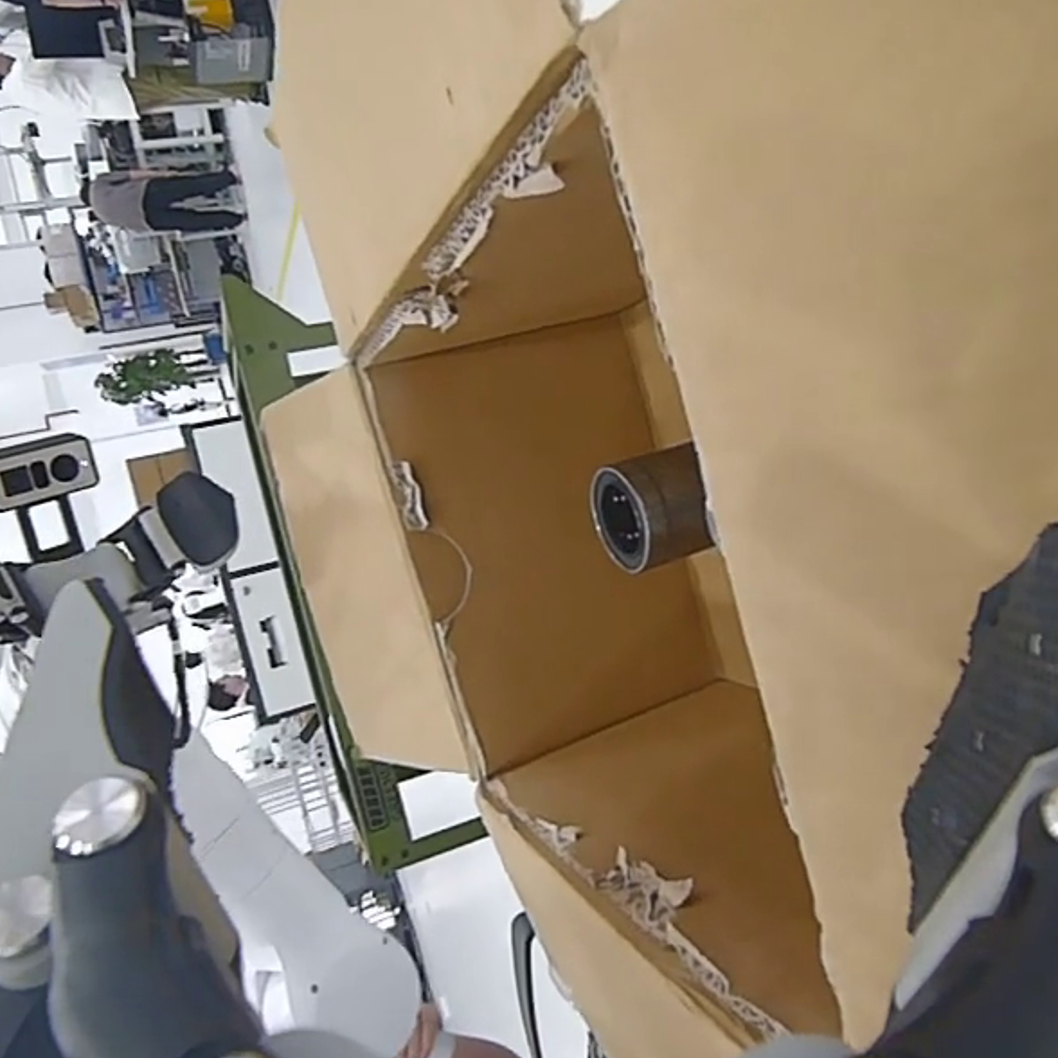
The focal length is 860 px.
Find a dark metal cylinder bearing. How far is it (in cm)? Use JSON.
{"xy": [654, 513], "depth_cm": 37.5}
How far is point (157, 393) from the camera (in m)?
5.741
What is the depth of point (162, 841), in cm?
8.0
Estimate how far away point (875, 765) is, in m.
0.149
